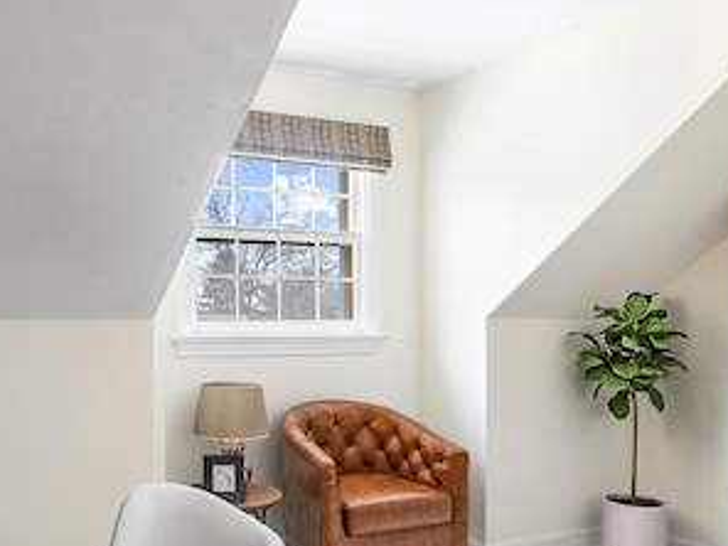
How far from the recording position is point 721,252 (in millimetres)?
3882

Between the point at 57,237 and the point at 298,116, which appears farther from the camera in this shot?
the point at 298,116

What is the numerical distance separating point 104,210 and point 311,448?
1.75 meters

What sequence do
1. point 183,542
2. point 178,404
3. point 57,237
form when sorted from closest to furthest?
point 183,542 < point 57,237 < point 178,404

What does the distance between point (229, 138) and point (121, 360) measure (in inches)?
31.9

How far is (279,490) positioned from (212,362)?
67cm

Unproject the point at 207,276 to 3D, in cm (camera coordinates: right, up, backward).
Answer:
(-76, -2, -383)

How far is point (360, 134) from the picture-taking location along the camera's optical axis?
13.5ft

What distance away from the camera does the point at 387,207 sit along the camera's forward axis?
430 cm

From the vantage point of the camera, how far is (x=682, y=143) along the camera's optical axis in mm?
3242

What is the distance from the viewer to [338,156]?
13.1 feet

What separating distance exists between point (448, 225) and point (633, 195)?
3.35 feet

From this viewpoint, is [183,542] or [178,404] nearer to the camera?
[183,542]

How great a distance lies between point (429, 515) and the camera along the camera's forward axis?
11.3 feet

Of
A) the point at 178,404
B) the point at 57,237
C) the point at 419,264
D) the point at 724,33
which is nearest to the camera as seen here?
the point at 57,237

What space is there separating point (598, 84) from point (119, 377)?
2290mm

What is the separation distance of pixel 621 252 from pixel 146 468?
2.39 metres

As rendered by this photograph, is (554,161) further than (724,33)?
Yes

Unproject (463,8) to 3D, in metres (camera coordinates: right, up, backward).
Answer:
(0.37, 1.01, -3.23)

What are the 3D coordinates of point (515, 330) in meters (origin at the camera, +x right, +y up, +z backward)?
(0.71, -0.29, -3.96)

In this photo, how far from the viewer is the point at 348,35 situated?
3.47m

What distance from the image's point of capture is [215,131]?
1.86m

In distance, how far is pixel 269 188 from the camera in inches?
158
